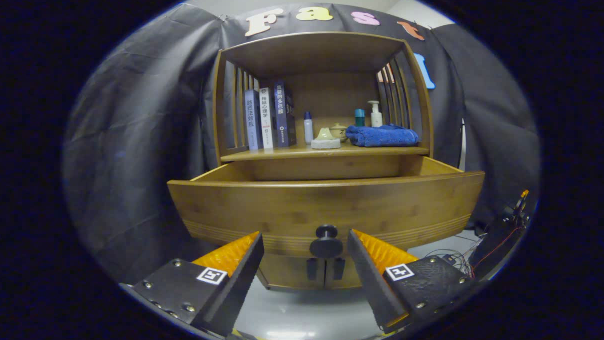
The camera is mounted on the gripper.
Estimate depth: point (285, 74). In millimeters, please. 601 millimeters.
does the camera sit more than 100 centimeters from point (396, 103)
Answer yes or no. No.
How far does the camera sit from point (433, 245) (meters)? 0.395 meters.
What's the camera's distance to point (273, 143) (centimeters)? 56.0 centimeters.
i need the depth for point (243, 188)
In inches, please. 6.7 inches.
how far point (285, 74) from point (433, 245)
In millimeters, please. 1002 millimeters.
